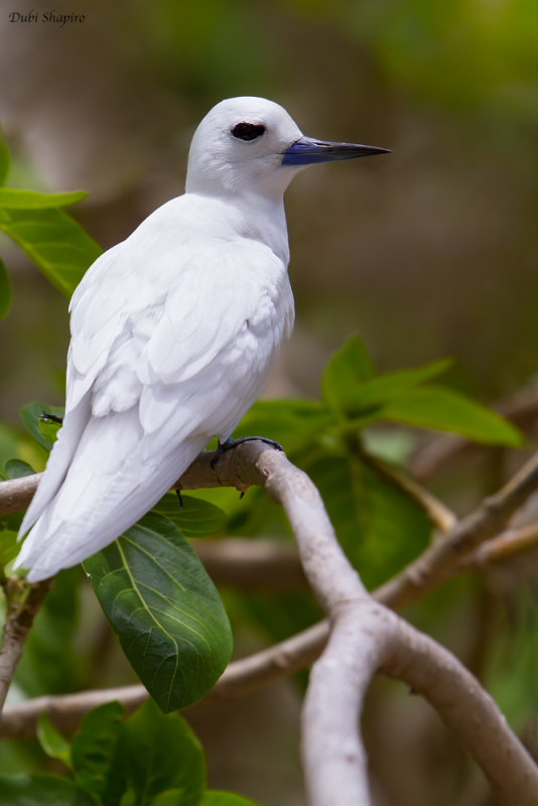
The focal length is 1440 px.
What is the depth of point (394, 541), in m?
0.844
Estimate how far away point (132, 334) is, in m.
0.606
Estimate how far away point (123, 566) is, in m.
0.596
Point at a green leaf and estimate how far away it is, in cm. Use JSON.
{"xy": [162, 612], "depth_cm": 58.5}
